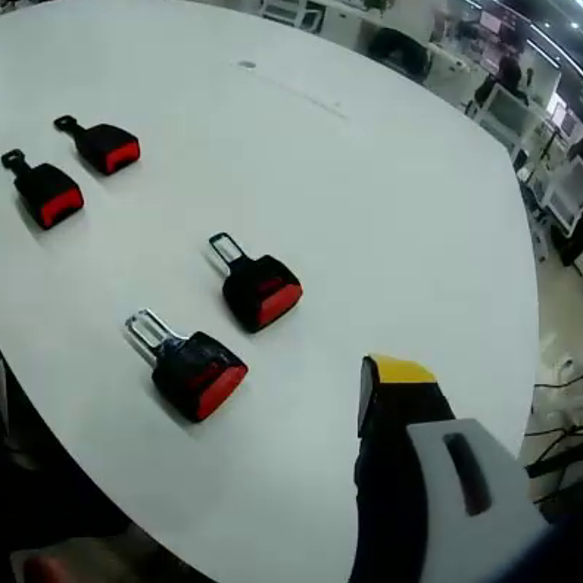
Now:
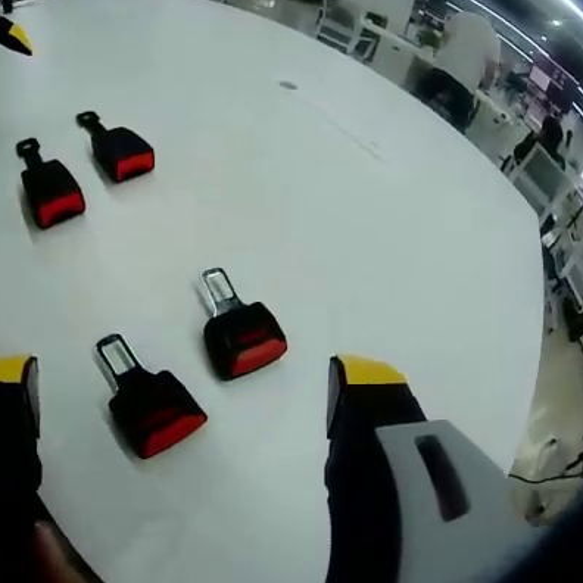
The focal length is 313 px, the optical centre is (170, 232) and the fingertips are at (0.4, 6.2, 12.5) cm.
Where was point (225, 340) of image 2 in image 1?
[246, 296]
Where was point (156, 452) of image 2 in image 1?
[208, 413]
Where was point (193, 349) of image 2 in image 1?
[216, 309]
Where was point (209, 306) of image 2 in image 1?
[222, 268]
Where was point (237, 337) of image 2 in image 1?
[256, 291]
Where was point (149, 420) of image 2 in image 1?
[194, 384]
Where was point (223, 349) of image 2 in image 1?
[245, 304]
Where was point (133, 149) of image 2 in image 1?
[118, 141]
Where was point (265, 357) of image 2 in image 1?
[285, 303]
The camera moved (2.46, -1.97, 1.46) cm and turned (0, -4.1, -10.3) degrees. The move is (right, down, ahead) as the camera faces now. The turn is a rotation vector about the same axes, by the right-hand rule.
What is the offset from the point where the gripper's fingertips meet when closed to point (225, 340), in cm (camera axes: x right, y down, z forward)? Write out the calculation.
Same point in image 1: (246, 296)
Lens distortion: small
Corrected for the turn = (246, 296) rotated by (0, 4.1, 10.3) degrees = (257, 312)
Parallax in x = 257 - 225 = 32 px
Pixels from centre = 257 - 170 = 87 px
Depth = (focal length * move right - pixels from centre * move ahead) / parallax = (313 * 2.46 - 87 * 1.46) / 32 = (769.98 - 127.02) / 32 = 642.96 / 32 = 20.1 cm
Right of the camera: about 3.8 cm
Down from the camera: about 7.4 cm
From the fingertips = (right, down, depth) - fingertips = (3.8, 7.4, 20.1) - (0.4, 6.2, 12.5) = (3.4, 1.2, 7.6) cm
Between the fingers? no
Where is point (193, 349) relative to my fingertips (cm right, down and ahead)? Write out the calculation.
Same point in image 1: (216, 309)
Lens distortion: small
Corrected for the turn = (216, 309) rotated by (0, 4.1, 10.3) degrees = (224, 319)
Parallax in x = 224 - 193 = 31 px
Pixels from centre = 224 - 170 = 54 px
Depth = (focal length * move right - pixels from centre * move ahead) / parallax = (313 * 2.46 - 54 * 1.46) / 31 = (769.98 - 78.84) / 31 = 691.14 / 31 = 22.3 cm
Right of the camera: about 1.7 cm
Down from the camera: about 8.8 cm
From the fingertips = (right, down, depth) - fingertips = (1.7, 8.8, 22.3) - (0.4, 6.2, 12.5) = (1.3, 2.6, 9.8) cm
Between the fingers? no
